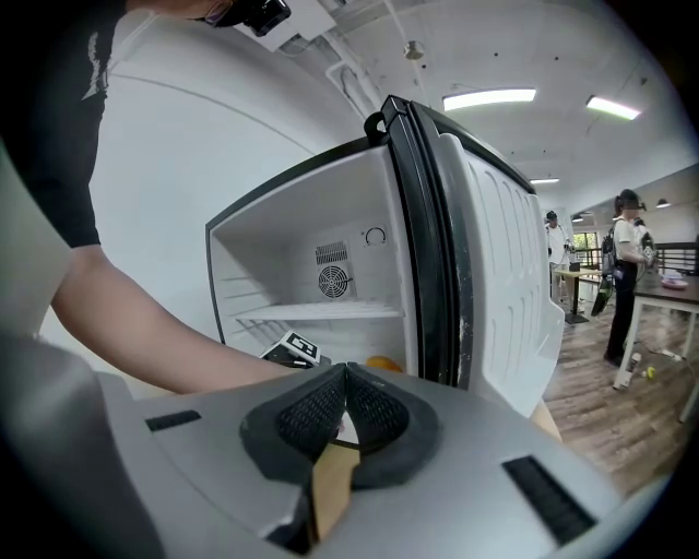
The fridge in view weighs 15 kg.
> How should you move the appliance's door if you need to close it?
Make sure the person's arm and your gripper are clear of the opening, then swing the door shut slowly.
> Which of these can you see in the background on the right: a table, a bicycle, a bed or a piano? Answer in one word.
Table
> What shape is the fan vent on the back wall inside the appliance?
The fan vent is round.
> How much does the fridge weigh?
15 kg
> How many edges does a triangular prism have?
A triangular prism has nine edges.
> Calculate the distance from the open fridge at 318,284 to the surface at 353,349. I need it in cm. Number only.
19.4
